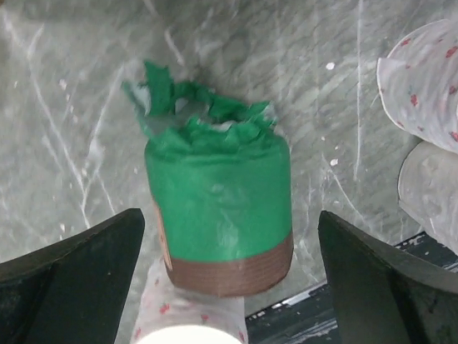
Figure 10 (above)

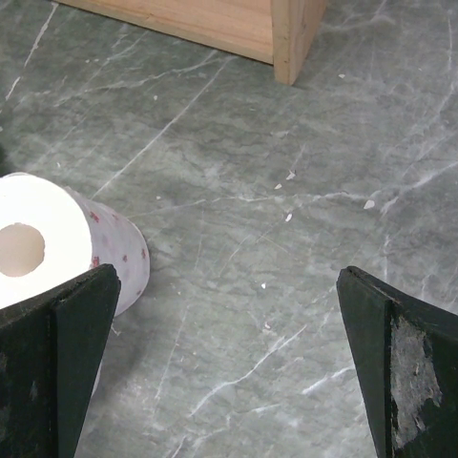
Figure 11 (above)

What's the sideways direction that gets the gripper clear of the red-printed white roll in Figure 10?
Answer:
Left
